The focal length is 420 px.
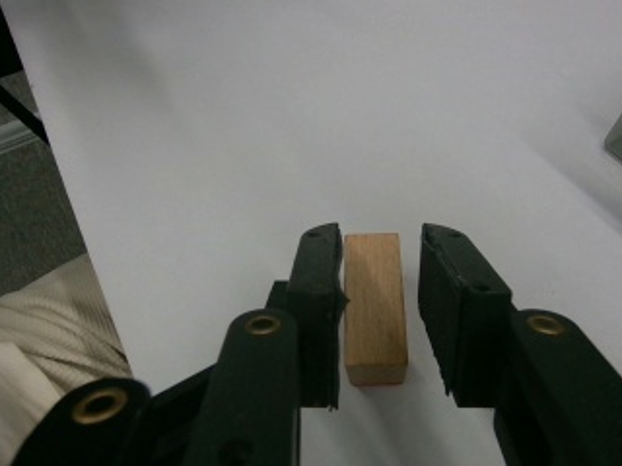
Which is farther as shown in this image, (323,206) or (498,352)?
(323,206)

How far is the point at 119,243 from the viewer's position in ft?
0.500

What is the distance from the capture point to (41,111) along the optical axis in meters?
0.193

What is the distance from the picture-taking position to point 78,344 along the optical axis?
0.781 feet

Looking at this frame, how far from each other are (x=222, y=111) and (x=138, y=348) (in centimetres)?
10.1

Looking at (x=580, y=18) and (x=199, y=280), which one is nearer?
(x=199, y=280)

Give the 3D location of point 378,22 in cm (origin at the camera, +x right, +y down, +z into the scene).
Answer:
(3.3, -10.3, 20.4)

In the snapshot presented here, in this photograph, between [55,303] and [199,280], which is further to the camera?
[55,303]

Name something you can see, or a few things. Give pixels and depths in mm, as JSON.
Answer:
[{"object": "small wooden block", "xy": [374, 307], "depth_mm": 89}]

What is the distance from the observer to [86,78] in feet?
0.659

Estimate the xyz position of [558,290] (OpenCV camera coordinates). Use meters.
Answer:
(0.078, 0.018, 0.126)

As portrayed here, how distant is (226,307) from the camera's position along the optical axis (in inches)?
5.32

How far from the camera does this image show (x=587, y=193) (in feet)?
0.468

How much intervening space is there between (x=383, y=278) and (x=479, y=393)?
0.100 ft

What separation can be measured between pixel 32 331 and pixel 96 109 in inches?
5.34

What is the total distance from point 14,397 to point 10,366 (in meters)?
0.016

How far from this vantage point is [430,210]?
146mm

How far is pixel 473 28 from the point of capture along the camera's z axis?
0.642 feet
